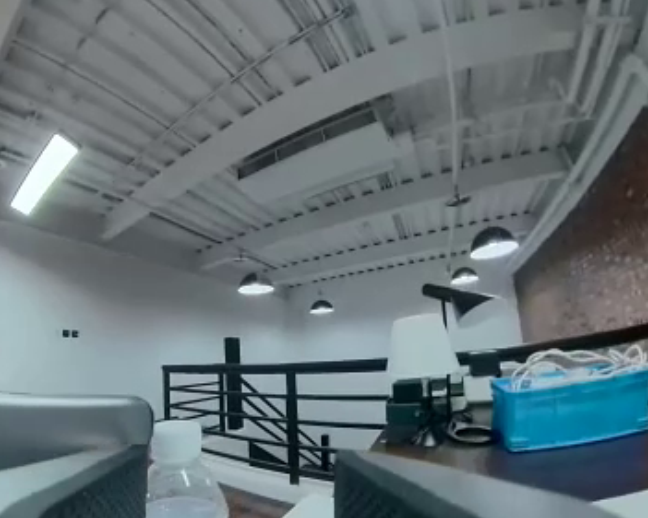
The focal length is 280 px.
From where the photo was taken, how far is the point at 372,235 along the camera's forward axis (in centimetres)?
463.5

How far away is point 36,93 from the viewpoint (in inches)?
47.17

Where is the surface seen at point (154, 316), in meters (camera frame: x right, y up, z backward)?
(-2.251, -0.727, -3.188)

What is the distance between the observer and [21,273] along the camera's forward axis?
178.3 centimetres

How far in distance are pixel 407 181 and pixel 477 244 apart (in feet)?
3.610

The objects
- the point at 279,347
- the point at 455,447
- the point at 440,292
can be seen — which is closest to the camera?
the point at 455,447

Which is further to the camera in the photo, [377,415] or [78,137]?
[377,415]

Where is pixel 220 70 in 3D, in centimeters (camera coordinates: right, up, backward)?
(-62.1, 132.0, -168.4)

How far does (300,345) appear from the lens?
216.43 inches

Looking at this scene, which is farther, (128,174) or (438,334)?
(128,174)

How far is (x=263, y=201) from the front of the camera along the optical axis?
2783mm

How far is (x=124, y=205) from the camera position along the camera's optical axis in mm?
2588

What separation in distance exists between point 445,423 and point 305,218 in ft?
10.421

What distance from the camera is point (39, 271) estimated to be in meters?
1.979

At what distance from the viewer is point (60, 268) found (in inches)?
86.65

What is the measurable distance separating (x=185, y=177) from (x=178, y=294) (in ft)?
6.858

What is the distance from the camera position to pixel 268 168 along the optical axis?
2.351 m

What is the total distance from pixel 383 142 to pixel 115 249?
10.533 feet

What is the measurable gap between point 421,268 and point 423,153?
9.161 feet

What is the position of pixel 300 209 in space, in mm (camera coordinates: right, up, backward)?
(-295, 647, -3634)

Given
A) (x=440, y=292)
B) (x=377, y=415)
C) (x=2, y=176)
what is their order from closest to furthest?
(x=440, y=292), (x=2, y=176), (x=377, y=415)

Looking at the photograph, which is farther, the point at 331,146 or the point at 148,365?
the point at 148,365

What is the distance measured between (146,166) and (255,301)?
11.634 ft
